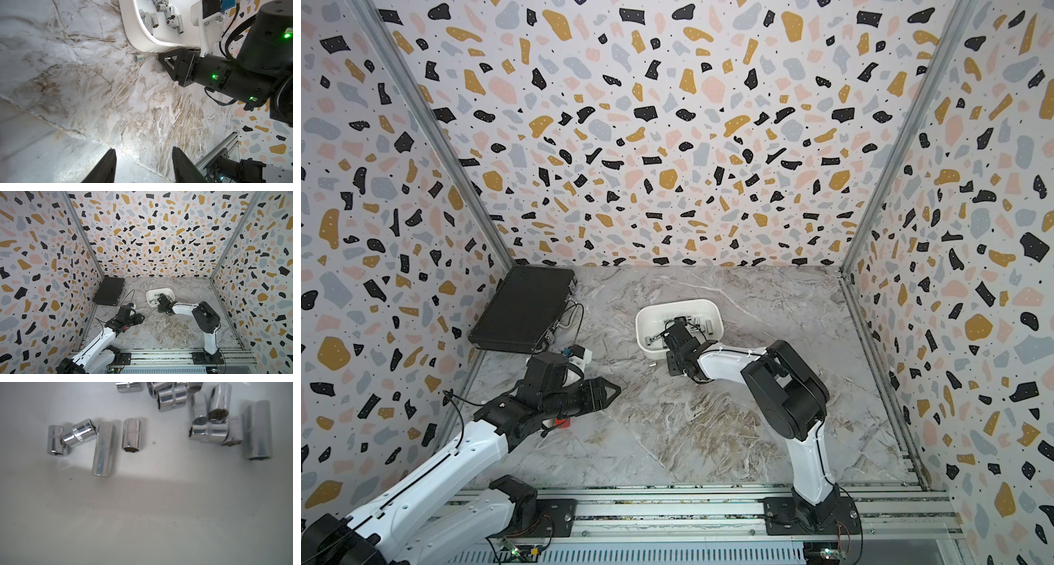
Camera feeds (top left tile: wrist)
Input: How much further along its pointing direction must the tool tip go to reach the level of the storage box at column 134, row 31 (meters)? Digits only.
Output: 0.143
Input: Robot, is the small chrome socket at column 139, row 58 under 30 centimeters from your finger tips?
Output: Yep.
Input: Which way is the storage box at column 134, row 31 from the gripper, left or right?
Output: left
